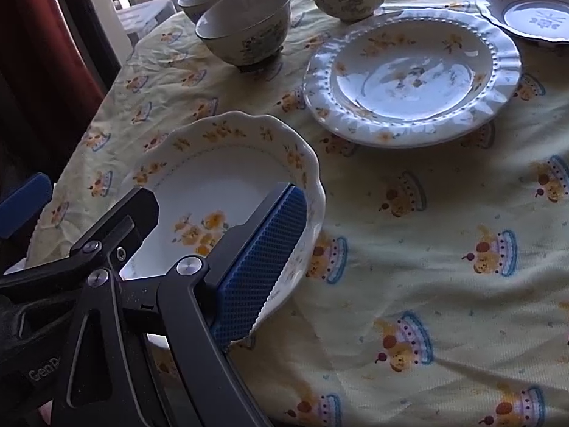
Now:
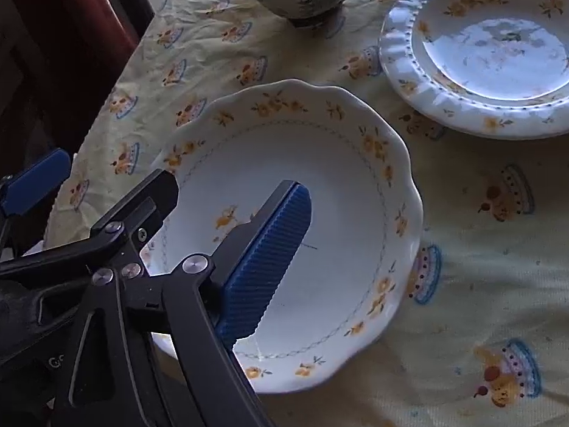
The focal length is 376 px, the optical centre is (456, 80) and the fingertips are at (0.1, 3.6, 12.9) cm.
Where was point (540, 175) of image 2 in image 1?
[432, 178]
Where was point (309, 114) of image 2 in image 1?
[247, 139]
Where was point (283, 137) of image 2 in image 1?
[228, 158]
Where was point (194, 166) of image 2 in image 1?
[158, 183]
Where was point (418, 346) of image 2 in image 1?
[328, 318]
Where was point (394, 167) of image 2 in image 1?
[307, 173]
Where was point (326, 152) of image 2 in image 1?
[260, 167]
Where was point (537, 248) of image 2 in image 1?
[427, 238]
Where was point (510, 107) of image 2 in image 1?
[402, 124]
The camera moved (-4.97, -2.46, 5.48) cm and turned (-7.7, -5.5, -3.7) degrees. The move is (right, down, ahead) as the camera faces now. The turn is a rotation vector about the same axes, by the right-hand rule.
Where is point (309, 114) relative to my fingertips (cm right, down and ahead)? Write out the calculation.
Same point in image 1: (247, 139)
Lens distortion: too large to triangulate
Depth ≈ 25.1 cm
Right of the camera ≈ -10.4 cm
Down from the camera ≈ 2.4 cm
From the fingertips = (right, down, depth) - fingertips = (-10.4, 2.4, 25.1) - (0.1, 3.6, 12.9) = (-10.5, -1.2, 12.2) cm
Is that point where the fingertips would close? no
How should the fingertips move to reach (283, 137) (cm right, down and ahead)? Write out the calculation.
Same point in image 1: (228, 158)
Lens distortion: too large to triangulate
Depth ≈ 25.1 cm
Right of the camera ≈ -12.6 cm
Down from the camera ≈ 4.2 cm
From the fingertips = (right, down, depth) - fingertips = (-12.6, 4.2, 25.1) - (0.1, 3.6, 12.9) = (-12.7, 0.6, 12.2) cm
Is that point where the fingertips would close? no
